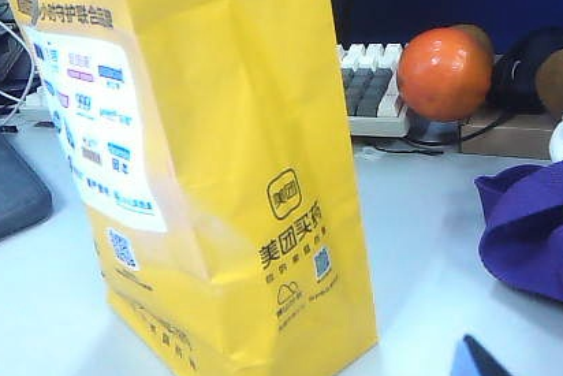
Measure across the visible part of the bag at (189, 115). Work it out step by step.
True size ≈ 14.2 cm
Edge pixels: (68, 158), (337, 64)
Size in pixels = √((337 - 68)² + (158 - 64)²) = 285 px
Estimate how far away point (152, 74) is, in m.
0.227
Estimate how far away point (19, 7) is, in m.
0.309
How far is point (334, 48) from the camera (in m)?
0.281
